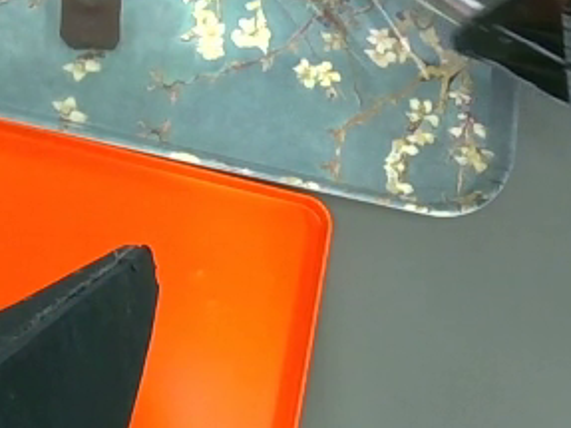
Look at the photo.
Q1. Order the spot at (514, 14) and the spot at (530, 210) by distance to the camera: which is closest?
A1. The spot at (514, 14)

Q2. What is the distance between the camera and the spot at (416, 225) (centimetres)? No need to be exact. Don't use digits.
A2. Forty centimetres

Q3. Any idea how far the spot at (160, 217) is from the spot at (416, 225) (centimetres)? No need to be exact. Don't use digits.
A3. Thirteen centimetres

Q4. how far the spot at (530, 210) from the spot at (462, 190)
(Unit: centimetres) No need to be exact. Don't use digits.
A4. Four centimetres

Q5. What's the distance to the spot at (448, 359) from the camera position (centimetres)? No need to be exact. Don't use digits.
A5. Thirty-nine centimetres

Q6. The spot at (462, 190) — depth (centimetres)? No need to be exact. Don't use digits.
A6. Forty-one centimetres

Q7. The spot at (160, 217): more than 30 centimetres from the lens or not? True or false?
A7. True

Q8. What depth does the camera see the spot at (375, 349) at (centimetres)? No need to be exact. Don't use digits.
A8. Thirty-eight centimetres

